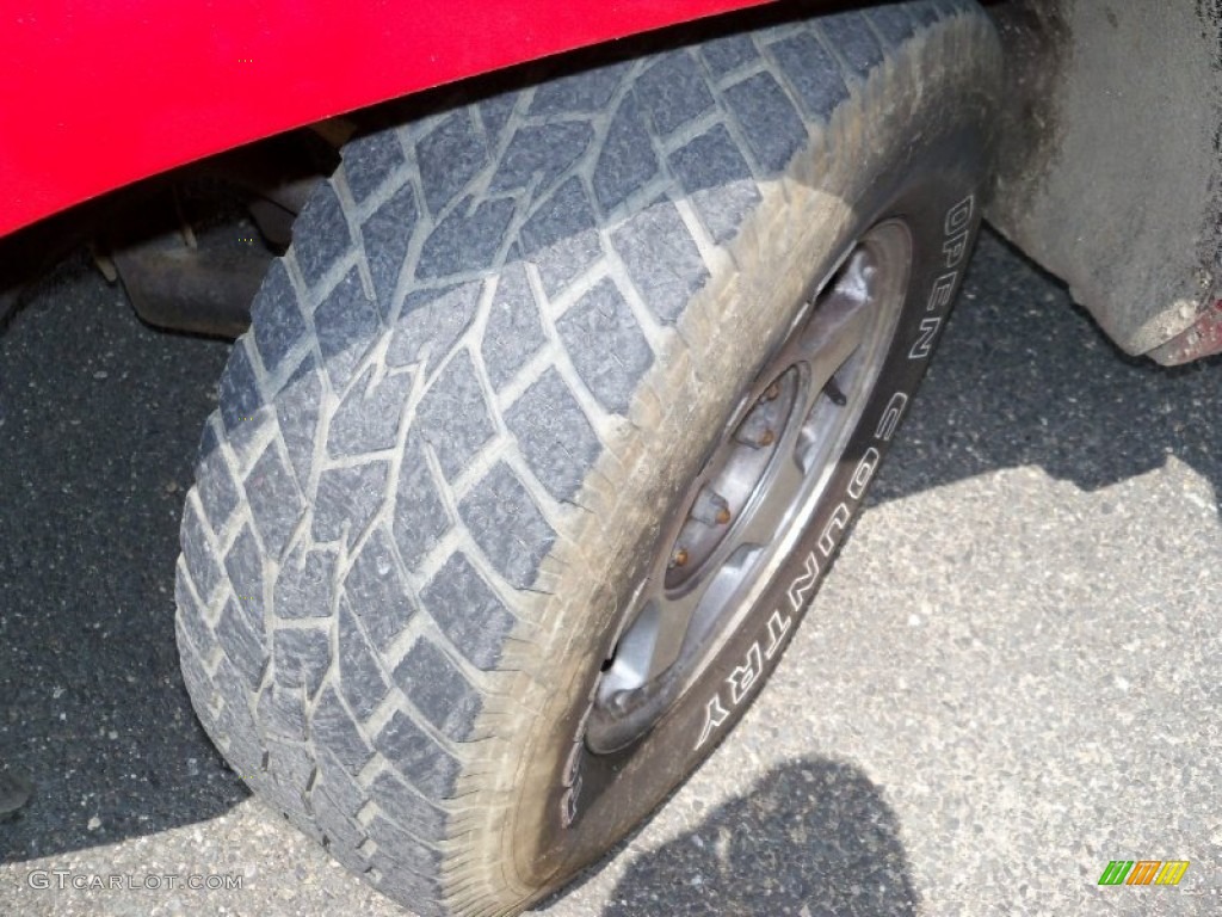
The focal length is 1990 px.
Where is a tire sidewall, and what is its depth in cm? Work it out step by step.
Position in the image: (779, 609)
Edges: (548, 884), (981, 145)
Apparent size = √((981 − 548)² + (884 − 145)²) = 857 px
True size ≈ 61.2 cm
Distance = focal length × true size / apparent size = 1990 × 61.2 / 857 = 142.1 cm
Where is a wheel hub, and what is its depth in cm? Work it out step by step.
Position in the image: (755, 488)
Edges: (602, 752), (902, 223)
Apparent size = √((902 − 602)² + (752 − 223)²) = 608 px
True size ≈ 44.0 cm
Distance = focal length × true size / apparent size = 1990 × 44.0 / 608 = 144.0 cm
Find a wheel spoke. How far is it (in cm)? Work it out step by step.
Position in the image: (832, 343)
Edges: (803, 416), (855, 302)
Apparent size = √((855 − 803)² + (416 − 302)²) = 125 px
True size ≈ 8.8 cm
Distance = focal length × true size / apparent size = 1990 × 8.8 / 125 = 140.1 cm
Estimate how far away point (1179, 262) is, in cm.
135.8
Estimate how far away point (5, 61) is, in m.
0.933
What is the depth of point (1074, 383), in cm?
171.1
